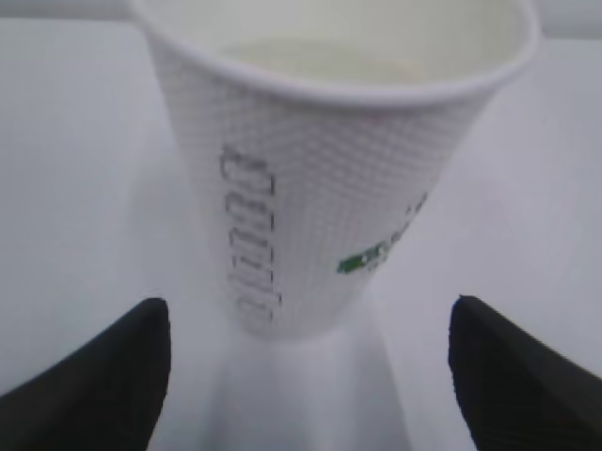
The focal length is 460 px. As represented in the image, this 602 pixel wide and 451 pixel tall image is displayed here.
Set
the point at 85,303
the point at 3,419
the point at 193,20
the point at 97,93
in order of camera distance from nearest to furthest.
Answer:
the point at 3,419, the point at 193,20, the point at 85,303, the point at 97,93

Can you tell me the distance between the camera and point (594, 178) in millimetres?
247

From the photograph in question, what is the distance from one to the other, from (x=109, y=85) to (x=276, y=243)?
194mm

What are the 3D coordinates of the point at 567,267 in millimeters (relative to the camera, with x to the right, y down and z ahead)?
(115, 25, 201)

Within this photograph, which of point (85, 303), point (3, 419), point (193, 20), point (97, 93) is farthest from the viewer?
point (97, 93)

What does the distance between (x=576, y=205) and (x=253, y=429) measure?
0.614 ft

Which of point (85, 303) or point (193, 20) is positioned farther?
point (85, 303)

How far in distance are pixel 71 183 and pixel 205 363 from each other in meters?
0.105

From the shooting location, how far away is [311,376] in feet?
0.511

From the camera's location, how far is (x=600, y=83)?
32.1cm

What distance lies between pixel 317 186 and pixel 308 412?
3.53 inches

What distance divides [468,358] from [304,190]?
0.052 meters

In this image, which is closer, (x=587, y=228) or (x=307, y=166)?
(x=307, y=166)

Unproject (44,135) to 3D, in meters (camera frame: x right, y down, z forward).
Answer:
(-0.122, -0.036, 0.223)

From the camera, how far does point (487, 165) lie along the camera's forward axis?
24.3cm

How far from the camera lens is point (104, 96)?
25.0 cm

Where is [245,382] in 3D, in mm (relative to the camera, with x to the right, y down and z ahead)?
(-18, 56, 152)

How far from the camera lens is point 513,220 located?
217mm

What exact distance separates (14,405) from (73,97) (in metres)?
0.213

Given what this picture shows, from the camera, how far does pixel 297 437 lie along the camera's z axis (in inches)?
5.57

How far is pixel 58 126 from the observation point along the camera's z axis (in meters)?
0.229

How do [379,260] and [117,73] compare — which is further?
[117,73]

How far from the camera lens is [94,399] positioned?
2.99 inches
